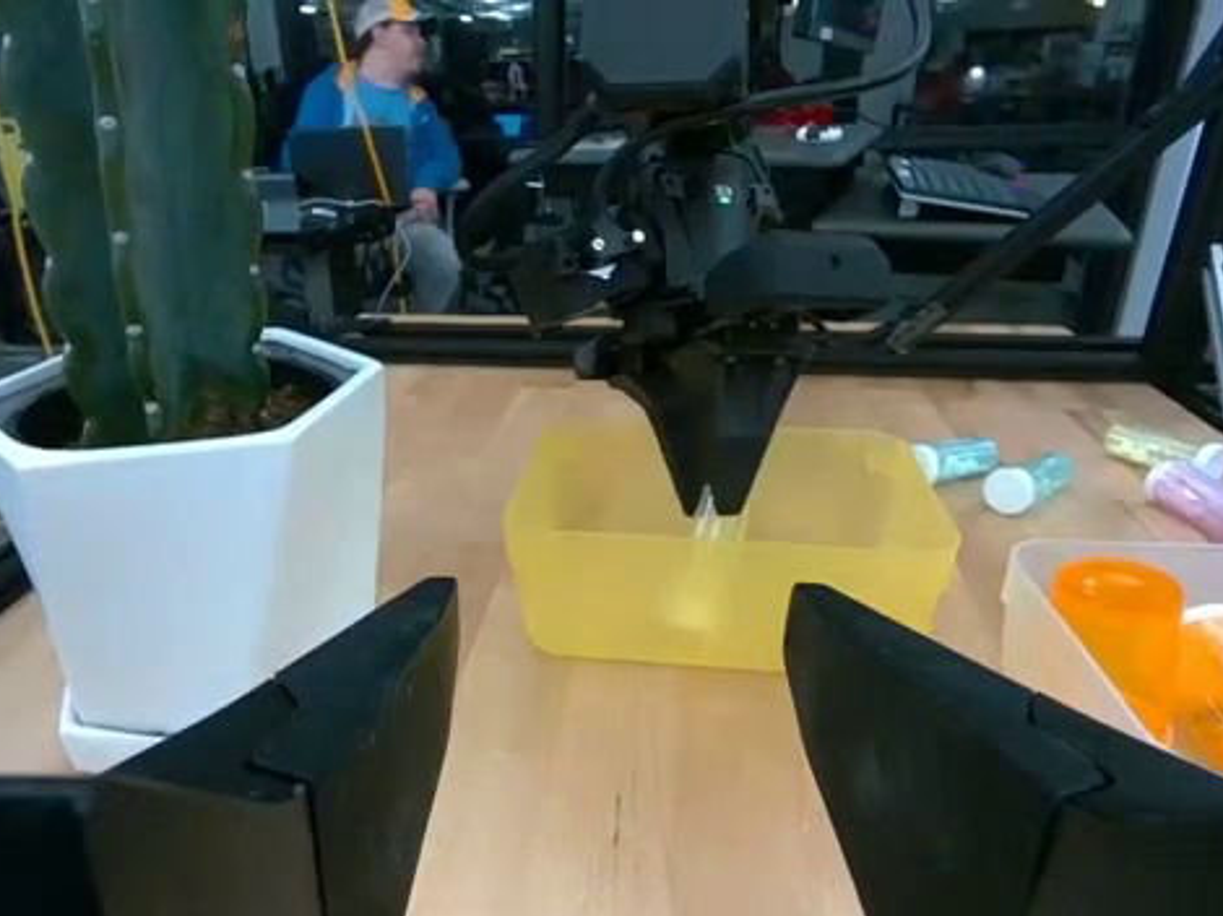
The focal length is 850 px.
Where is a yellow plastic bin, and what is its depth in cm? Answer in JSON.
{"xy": [649, 594], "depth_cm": 35.5}
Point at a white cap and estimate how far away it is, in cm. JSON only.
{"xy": [1013, 493], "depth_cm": 48.2}
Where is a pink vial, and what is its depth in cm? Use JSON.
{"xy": [1198, 498], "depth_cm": 46.5}
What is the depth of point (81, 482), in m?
0.247
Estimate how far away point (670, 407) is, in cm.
39.5
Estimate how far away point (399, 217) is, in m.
2.347
